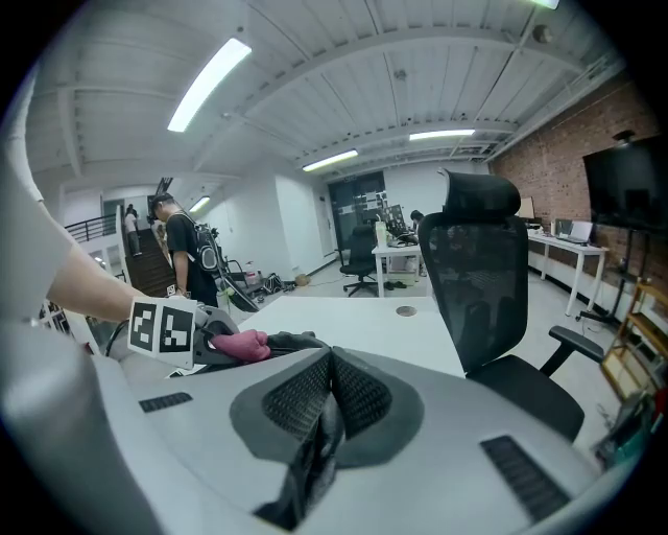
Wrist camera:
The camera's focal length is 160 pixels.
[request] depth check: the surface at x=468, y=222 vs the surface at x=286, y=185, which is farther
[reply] surface at x=286, y=185
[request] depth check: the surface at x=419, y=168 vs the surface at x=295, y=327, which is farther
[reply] surface at x=419, y=168
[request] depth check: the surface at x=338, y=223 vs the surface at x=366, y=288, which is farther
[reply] surface at x=338, y=223
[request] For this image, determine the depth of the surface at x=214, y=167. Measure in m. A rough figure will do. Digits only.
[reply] 2.4
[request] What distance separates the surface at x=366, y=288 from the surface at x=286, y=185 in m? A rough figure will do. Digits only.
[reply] 2.7
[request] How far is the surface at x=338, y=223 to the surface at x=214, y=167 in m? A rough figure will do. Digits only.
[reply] 3.5
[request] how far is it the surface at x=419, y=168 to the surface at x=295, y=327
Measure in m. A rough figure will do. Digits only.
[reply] 4.8
